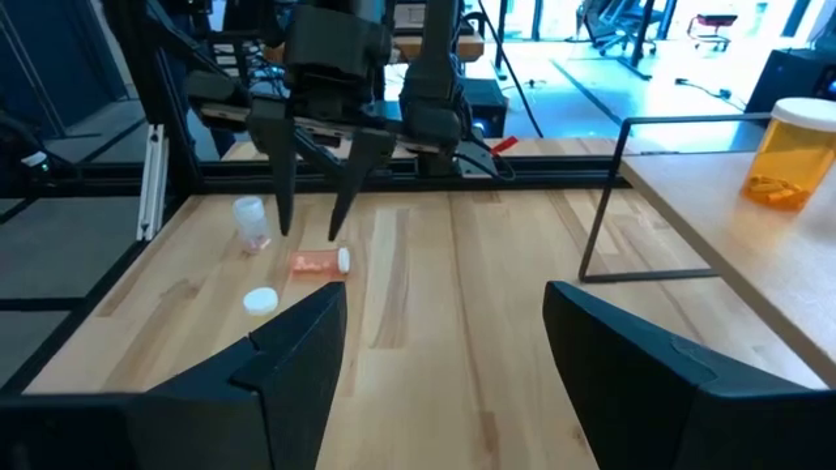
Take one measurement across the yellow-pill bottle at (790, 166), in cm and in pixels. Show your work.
Physical size ≈ 7.3 cm
Edges: (774, 207), (817, 99)
Size in pixels = sqrt((817 - 774)^2 + (207 - 99)^2) = 116 px
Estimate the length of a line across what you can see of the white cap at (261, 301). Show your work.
Physical size ≈ 2.8 cm
Edges: (243, 301), (277, 301)
Size in pixels = 277 - 243 = 34 px
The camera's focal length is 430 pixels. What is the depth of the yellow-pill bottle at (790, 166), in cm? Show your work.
Depth = focal length * physical size / size in pixels = 430 * 7.3 / 116 = 27.1 cm
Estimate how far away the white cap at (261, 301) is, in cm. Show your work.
Depth = focal length * physical size / size in pixels = 430 * 2.8 / 34 = 35.4 cm
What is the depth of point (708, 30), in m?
4.312
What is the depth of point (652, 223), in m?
0.538
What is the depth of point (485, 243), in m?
0.507
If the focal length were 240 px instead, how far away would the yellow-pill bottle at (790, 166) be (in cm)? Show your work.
Depth = focal length * physical size / size in pixels = 240 * 7.3 / 116 = 15.1 cm
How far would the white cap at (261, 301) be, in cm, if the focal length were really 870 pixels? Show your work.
Depth = focal length * physical size / size in pixels = 870 * 2.8 / 34 = 71.6 cm
